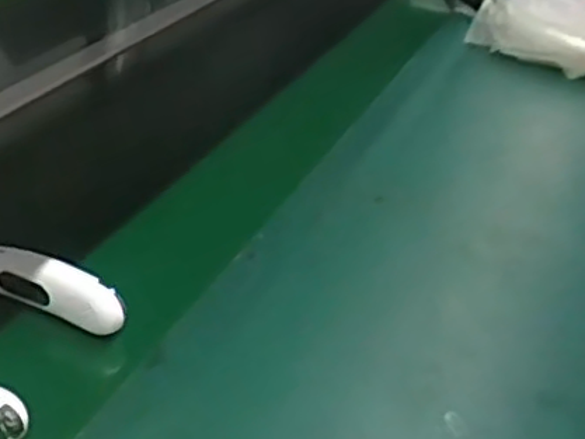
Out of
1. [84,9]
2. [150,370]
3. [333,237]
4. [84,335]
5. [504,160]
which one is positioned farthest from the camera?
[84,9]

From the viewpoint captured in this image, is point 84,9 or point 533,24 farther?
point 84,9

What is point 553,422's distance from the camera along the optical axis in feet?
2.39

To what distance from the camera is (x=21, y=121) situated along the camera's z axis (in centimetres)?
152.7

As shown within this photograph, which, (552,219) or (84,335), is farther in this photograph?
(552,219)

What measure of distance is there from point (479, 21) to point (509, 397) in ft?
3.54

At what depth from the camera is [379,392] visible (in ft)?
2.39

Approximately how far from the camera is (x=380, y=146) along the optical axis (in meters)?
1.23

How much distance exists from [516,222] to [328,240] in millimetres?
262

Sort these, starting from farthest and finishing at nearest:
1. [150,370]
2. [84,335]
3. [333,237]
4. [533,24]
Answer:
1. [533,24]
2. [333,237]
3. [84,335]
4. [150,370]

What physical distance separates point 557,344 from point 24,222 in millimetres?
1043

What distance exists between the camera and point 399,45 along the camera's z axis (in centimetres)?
157.3

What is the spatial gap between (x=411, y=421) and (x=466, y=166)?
1.719ft

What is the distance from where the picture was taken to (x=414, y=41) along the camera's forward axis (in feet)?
4.99

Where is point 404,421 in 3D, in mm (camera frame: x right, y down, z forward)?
(96, 173, 707)

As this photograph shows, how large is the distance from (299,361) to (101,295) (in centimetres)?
18.5

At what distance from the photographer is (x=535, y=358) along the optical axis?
77.3 cm

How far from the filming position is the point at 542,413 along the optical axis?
73.4 cm

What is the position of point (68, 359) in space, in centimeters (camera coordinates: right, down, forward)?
(-21.5, 13.4, 77.8)

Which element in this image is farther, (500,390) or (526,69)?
(526,69)

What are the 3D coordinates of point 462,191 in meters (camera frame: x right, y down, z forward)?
(0.225, -0.037, 1.120)

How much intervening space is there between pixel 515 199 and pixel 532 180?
0.110ft

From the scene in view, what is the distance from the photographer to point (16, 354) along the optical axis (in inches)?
30.51
